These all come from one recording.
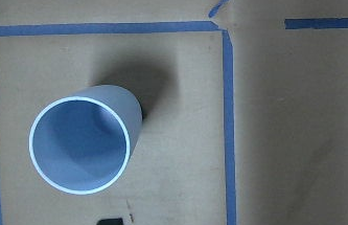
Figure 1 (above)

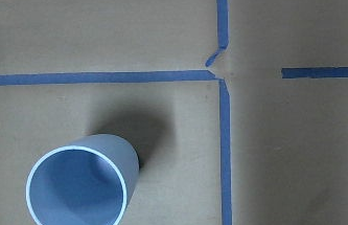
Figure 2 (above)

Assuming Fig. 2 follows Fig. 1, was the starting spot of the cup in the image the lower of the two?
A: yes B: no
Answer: B
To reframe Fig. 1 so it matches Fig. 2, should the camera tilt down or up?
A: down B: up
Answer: B
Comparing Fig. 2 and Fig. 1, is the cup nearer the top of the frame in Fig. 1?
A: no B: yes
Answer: B
